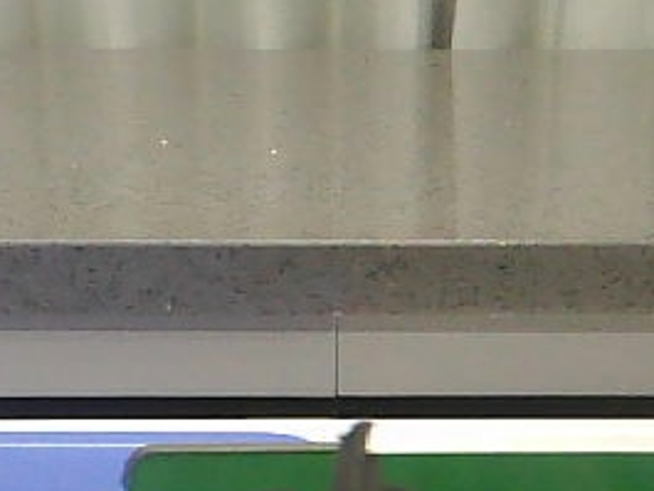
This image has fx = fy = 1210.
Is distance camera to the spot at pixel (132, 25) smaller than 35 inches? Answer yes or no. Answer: no
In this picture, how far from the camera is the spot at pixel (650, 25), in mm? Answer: approximately 1181 millimetres
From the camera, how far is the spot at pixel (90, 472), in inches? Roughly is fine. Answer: approximately 21 inches
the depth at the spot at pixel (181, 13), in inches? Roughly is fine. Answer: approximately 47 inches
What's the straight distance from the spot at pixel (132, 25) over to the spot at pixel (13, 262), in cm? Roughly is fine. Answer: approximately 63 centimetres
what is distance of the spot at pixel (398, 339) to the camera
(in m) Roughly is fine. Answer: approximately 0.62 metres
